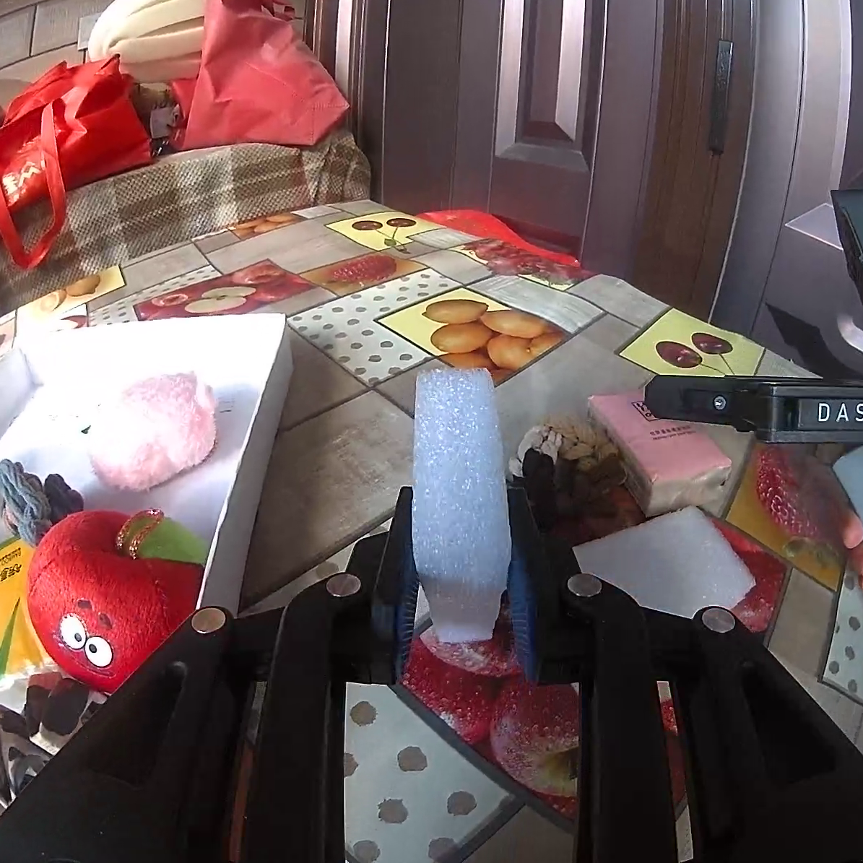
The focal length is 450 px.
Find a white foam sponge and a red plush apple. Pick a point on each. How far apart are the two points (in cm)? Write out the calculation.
White foam sponge: pixel (458, 479), depth ≈ 9.6 cm
Red plush apple: pixel (102, 606), depth ≈ 8.2 cm
Difference across the image ≈ 10.5 cm
Depth difference = 9.6 − 8.2 = 1.4 cm
Straight-line distance = √(difference across the image² + depth difference²) = √(10.5² + 1.4²) = 10.6 cm
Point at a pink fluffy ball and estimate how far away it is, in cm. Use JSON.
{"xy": [158, 430], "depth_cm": 17.1}
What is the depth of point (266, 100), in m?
0.538
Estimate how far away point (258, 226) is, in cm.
53.6
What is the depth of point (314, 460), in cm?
21.9
